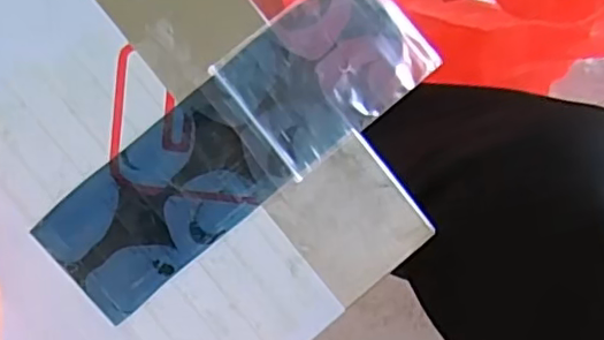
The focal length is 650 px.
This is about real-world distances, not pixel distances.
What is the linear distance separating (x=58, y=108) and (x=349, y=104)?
0.448 feet

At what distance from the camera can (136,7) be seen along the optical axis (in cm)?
30.7

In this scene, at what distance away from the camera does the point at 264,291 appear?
30.6 centimetres

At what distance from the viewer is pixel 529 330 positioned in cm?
31.8

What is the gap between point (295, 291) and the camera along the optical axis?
12.15 inches

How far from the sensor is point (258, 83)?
1.023 ft

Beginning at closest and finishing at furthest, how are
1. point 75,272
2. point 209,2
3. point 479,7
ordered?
point 75,272
point 209,2
point 479,7

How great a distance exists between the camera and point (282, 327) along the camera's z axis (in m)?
0.306

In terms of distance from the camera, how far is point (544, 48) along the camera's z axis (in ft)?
1.945

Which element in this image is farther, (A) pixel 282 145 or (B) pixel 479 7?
(B) pixel 479 7

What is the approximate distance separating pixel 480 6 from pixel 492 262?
0.259 meters

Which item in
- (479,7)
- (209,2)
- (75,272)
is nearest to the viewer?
(75,272)

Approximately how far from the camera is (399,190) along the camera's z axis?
323 mm

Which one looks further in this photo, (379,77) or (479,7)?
(479,7)

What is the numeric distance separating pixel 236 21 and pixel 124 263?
0.408 feet

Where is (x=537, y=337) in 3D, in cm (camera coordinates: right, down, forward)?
(10.8, 7.9, 31.4)

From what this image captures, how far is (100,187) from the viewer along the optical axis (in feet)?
0.964

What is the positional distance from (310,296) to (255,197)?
0.176ft

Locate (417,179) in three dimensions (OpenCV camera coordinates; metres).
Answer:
(0.063, 0.007, 0.387)

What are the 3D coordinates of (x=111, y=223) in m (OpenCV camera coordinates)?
(-0.089, 0.024, 0.292)

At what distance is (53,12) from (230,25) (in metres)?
0.082

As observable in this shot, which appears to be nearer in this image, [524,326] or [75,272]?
[75,272]

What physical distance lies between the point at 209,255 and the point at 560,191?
0.535 ft
